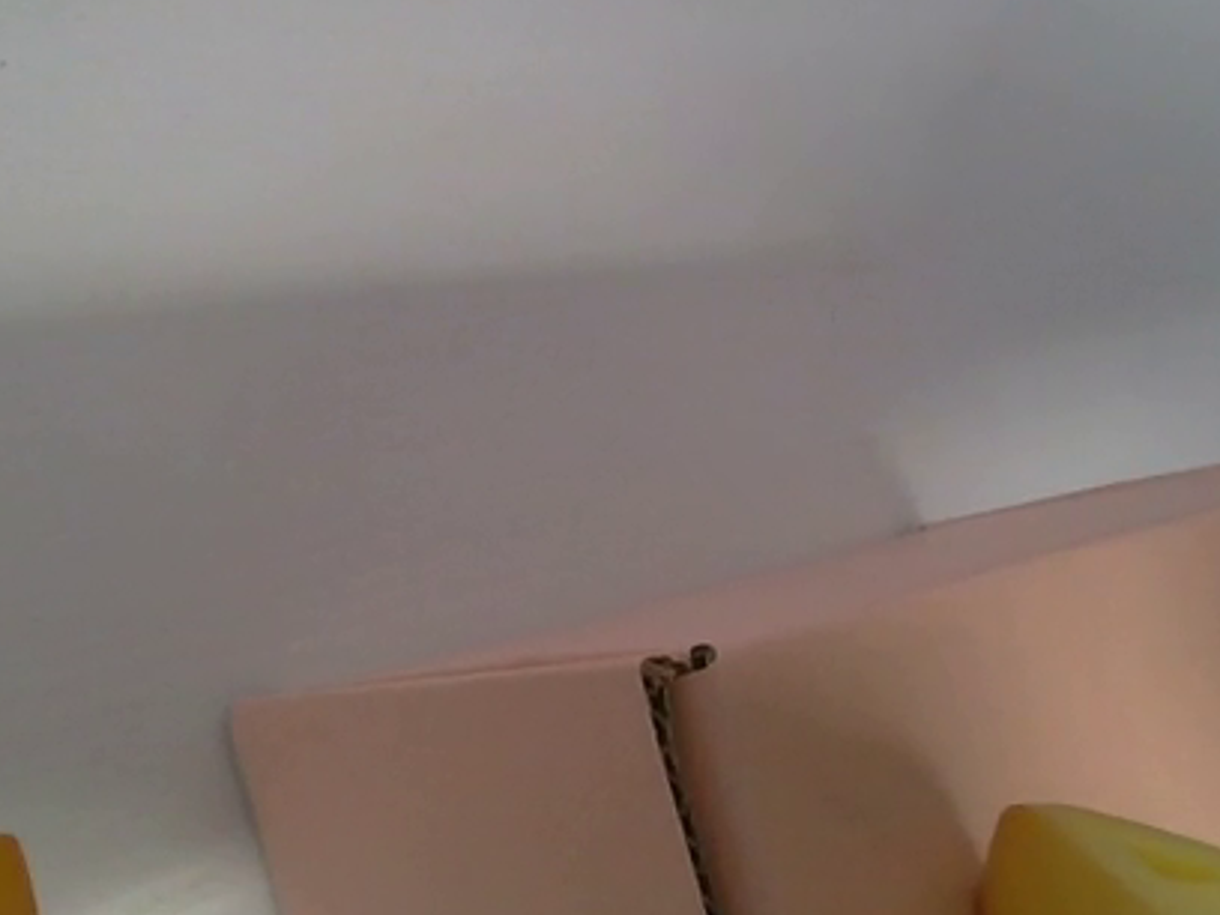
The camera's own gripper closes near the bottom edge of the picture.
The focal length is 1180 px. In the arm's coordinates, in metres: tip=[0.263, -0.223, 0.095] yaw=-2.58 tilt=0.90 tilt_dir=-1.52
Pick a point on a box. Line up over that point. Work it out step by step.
Box: at (952, 725)
Going straight down, the gripper lands at: (176, 855)
Error right in the image: about 0.031 m
Error up in the image: about 0.012 m
Image right, in the arm's axes = (cos(yaw), sin(yaw)) = (cos(-2.58), sin(-2.58)) = (-0.846, -0.533)
Image up, in the arm's axes = (-sin(yaw), cos(yaw)) = (0.533, -0.846)
Move = error right * image right + error up * image up = 0.031 * (-0.846, -0.533) + 0.012 * (0.533, -0.846) = (-0.020, -0.027) m
New position = tip + move = (0.263, -0.223) + (-0.020, -0.027) = (0.243, -0.250) m
Length of the move = sqrt((-0.020)^2 + (-0.027)^2) = 0.034 m
Lined up before the move (within 0.02 m)? 0.034 >= 0.02, so no
